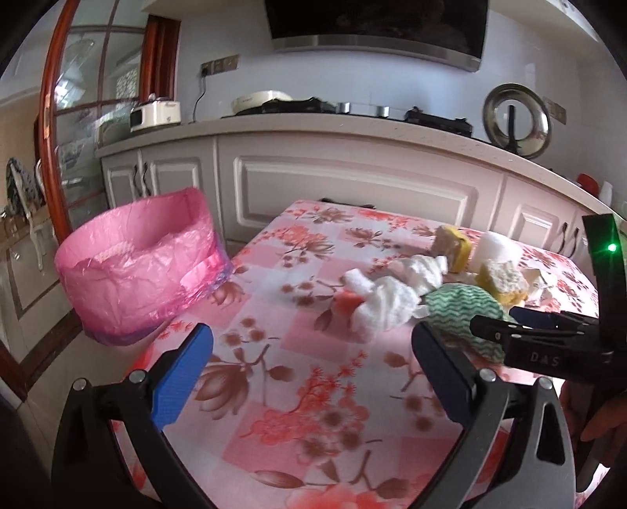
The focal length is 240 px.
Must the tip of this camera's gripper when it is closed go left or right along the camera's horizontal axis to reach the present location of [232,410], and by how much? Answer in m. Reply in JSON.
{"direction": "left", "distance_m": 0.059}

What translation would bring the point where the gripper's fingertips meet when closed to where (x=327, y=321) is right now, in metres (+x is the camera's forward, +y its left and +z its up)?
(0.102, -0.015, -0.028)

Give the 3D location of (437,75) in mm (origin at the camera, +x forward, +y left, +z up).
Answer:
(718, -537, 787)

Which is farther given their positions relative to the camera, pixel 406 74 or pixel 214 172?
pixel 406 74

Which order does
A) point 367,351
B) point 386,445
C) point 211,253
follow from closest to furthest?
point 386,445
point 367,351
point 211,253

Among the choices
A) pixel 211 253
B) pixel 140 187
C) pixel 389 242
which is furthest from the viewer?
pixel 140 187

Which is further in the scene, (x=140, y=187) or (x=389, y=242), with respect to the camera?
(x=140, y=187)

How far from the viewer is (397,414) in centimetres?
14.6

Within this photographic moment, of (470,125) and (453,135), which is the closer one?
(453,135)

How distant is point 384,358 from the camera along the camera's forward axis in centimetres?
19.2

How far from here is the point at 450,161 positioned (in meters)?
0.437

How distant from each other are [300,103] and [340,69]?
0.424m

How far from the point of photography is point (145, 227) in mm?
347

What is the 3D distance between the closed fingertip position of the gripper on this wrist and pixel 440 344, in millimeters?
69

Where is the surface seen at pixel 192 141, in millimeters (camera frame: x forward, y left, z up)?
(586, 353, 339)

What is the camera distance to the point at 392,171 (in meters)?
0.495

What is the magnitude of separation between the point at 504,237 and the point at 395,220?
9.21 inches

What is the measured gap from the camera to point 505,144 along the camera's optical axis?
0.597 m

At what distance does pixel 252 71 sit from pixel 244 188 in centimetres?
80.9

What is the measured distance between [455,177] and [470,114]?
0.659 metres

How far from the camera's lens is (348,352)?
0.656ft

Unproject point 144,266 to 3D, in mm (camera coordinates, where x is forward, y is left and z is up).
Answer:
(181, 154, -8)

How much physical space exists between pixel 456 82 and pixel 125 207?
4.016 feet

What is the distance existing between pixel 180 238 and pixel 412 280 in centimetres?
24.7

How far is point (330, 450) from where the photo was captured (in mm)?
124

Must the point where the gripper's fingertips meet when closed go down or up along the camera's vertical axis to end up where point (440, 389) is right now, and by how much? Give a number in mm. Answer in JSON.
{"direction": "down", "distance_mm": 18}

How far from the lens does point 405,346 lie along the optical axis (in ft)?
0.668
